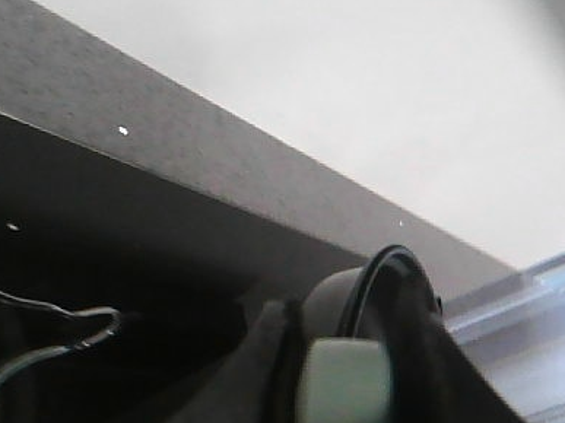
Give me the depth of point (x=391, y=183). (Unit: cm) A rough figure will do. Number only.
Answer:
80
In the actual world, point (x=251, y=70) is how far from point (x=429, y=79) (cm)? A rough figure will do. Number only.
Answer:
17
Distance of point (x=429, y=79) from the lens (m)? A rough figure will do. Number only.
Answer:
0.63
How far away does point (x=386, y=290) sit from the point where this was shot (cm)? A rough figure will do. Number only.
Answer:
15
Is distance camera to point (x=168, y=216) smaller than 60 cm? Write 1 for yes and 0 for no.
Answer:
1
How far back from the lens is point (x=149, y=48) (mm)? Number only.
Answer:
531
